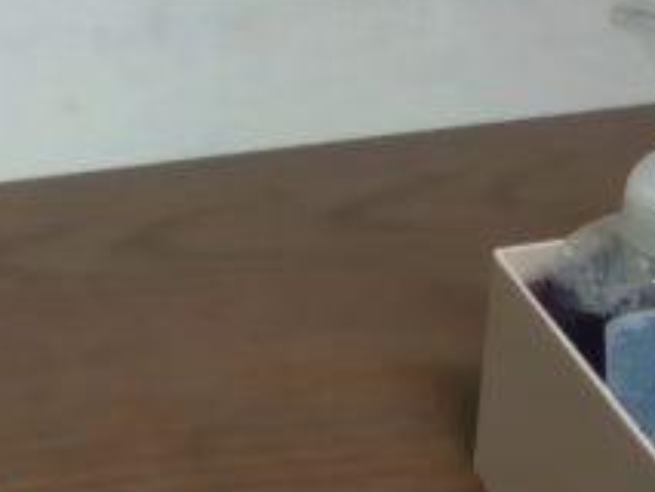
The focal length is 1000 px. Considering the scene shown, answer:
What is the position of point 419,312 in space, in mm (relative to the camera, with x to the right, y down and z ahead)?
(42, 31, 471)

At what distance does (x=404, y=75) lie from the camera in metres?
0.64

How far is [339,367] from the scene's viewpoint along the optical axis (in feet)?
1.41

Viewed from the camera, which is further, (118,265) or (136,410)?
(118,265)

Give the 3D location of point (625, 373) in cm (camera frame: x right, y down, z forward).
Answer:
(8.5, 3.7, 29.5)

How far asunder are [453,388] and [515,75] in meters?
0.31

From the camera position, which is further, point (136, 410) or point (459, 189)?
point (459, 189)

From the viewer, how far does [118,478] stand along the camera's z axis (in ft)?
1.20

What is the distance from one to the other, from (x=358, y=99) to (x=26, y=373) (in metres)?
0.30

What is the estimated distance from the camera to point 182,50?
0.60 metres

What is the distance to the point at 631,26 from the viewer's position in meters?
0.67

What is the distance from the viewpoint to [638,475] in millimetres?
253

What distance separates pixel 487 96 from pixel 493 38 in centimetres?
3.9

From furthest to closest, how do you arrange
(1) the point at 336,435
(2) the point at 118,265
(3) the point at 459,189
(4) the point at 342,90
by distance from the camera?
(4) the point at 342,90
(3) the point at 459,189
(2) the point at 118,265
(1) the point at 336,435

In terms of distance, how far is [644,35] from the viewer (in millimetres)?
679

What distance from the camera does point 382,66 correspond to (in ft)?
2.09

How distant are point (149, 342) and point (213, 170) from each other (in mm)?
190

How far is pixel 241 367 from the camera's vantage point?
430 millimetres

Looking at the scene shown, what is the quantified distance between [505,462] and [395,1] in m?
0.36

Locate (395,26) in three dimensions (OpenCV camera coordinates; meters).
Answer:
(0.040, -0.135, 0.627)

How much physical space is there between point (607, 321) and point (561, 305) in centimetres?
1.6

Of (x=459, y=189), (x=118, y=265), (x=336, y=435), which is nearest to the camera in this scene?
(x=336, y=435)
